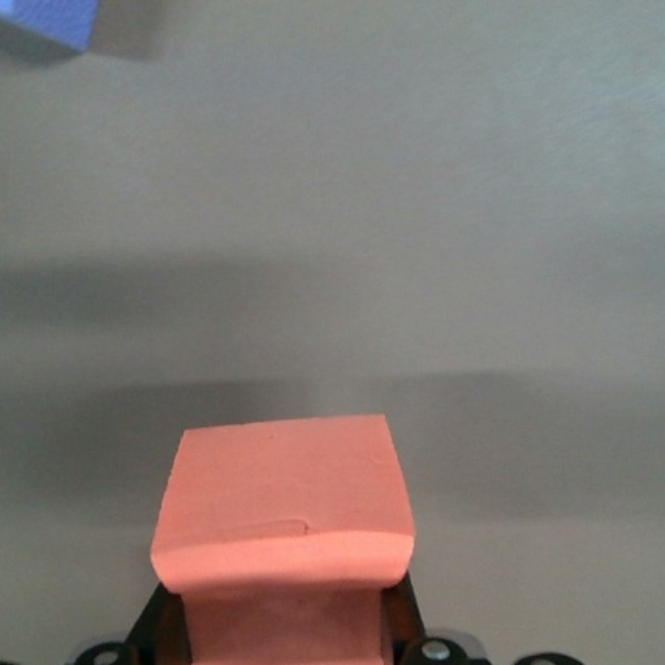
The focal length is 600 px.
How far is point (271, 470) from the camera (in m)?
0.164
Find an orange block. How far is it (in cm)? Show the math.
Location: (283, 535)
Edge pixels: (160, 578), (408, 563)
Apparent span = sqrt((408 - 160)^2 + (578 - 563)^2) = 248 px
Actual span ≈ 5.7 cm
Distance = focal length * actual span / apparent span = 600 * 5.7 / 248 = 13.8 cm
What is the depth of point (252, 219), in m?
0.269
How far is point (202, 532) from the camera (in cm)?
13.9
